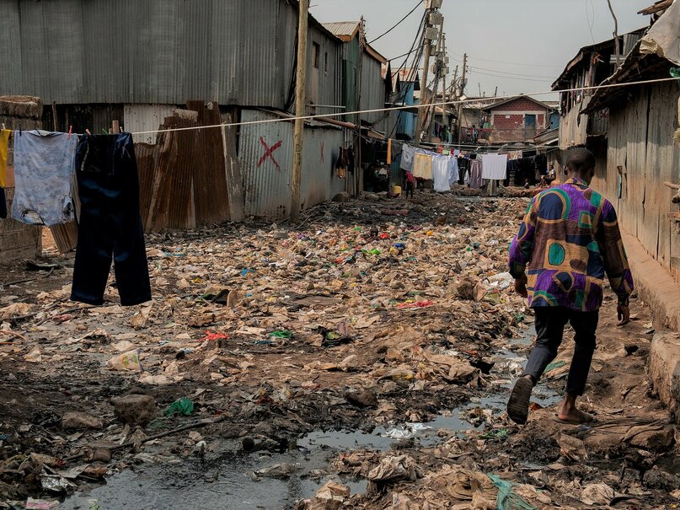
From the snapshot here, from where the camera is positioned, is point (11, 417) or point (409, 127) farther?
point (409, 127)

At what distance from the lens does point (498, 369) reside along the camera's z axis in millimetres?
5989

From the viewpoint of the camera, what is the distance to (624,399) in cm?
487

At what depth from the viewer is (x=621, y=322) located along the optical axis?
4.29 meters

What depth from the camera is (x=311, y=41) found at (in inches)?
757

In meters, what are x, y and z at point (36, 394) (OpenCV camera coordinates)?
(-2.06, 0.95, 4.93)

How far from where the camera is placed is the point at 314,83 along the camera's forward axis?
65.1 ft

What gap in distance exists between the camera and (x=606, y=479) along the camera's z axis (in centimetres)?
358

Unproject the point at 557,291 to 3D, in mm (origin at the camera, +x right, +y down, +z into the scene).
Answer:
(1187, 198, 3956)

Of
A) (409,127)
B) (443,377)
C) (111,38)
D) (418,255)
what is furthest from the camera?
(409,127)

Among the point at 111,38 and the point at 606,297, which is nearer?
the point at 606,297

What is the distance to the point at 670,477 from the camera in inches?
139

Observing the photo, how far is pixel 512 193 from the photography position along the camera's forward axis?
3754cm

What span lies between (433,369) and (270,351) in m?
1.50

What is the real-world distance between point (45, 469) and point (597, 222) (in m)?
3.21

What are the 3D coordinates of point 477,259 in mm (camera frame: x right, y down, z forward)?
(2279, 70, 12017)

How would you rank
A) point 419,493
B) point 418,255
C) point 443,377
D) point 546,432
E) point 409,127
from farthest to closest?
point 409,127, point 418,255, point 443,377, point 546,432, point 419,493

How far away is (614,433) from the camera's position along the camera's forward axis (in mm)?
4067

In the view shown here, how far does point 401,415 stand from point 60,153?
3.20m

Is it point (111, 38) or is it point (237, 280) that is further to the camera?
point (111, 38)

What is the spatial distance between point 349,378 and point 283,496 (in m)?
2.05

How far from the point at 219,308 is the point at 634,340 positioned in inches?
168

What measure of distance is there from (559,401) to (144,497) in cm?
297
